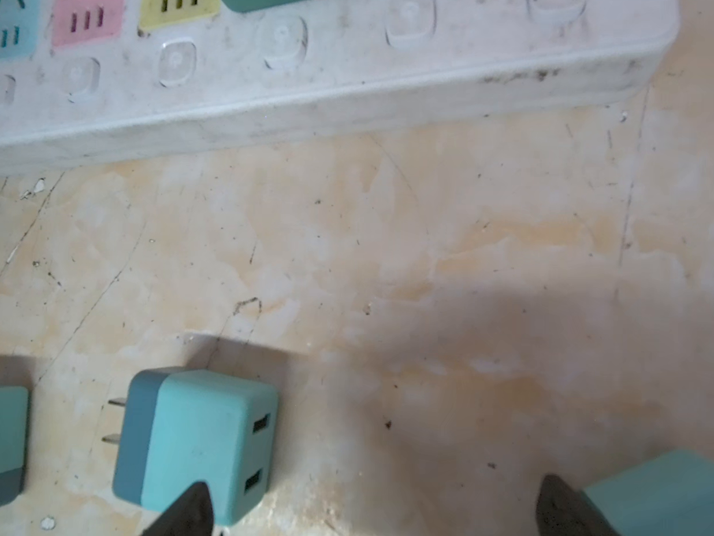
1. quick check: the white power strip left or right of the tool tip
Left
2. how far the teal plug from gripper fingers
6.2cm
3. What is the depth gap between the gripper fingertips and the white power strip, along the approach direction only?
8.1cm
